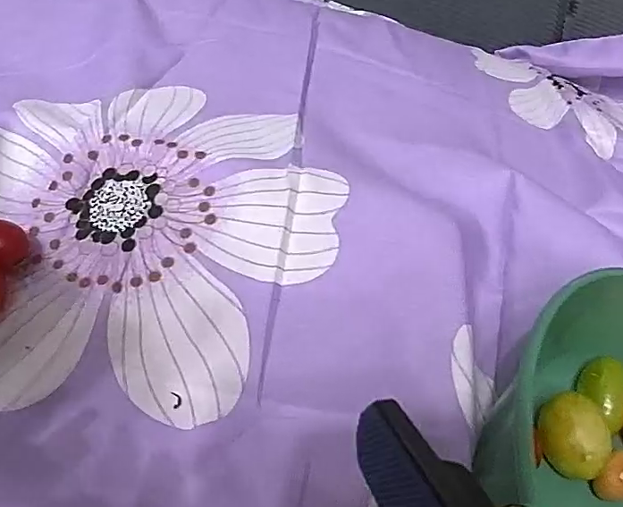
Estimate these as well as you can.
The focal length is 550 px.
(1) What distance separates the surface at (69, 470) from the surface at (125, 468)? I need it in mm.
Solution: 24 mm
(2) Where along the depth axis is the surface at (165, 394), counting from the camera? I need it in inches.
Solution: 9.1 in
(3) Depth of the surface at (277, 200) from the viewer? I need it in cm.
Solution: 29.0 cm
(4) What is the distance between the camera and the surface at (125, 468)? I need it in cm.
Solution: 20.3 cm
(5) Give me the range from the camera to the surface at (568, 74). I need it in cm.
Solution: 56.0 cm
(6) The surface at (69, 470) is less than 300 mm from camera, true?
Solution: Yes
